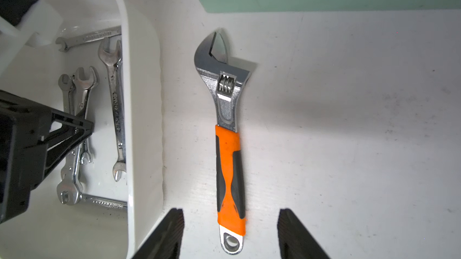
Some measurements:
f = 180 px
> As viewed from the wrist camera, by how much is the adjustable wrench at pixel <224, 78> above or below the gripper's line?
up 0.040 meters
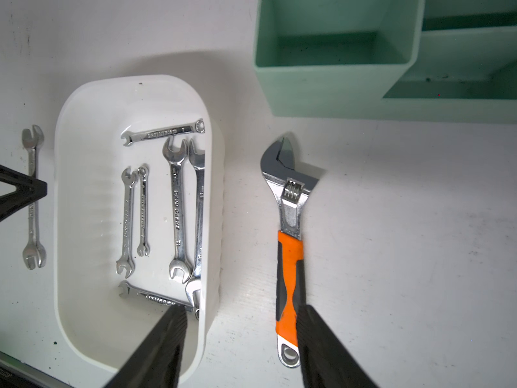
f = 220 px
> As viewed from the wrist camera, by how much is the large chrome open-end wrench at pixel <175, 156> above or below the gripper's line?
up 0.015 meters
